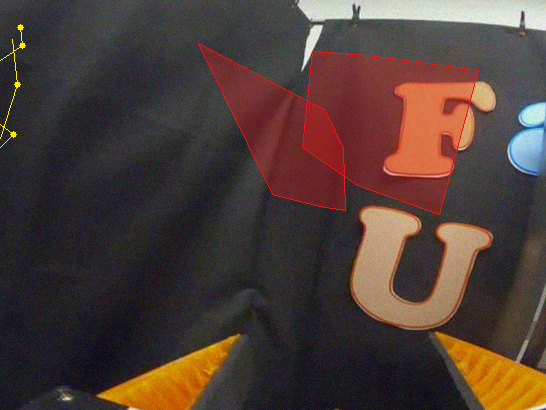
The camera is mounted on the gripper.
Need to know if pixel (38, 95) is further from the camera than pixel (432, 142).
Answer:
No.
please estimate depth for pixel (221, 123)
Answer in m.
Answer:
0.754 meters.
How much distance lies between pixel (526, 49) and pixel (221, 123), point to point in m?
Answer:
0.858 meters.
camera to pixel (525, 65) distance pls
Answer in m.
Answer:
0.709 meters.
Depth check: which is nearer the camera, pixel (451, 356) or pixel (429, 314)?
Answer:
Pixel (451, 356).
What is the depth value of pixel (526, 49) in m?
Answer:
0.708 meters.
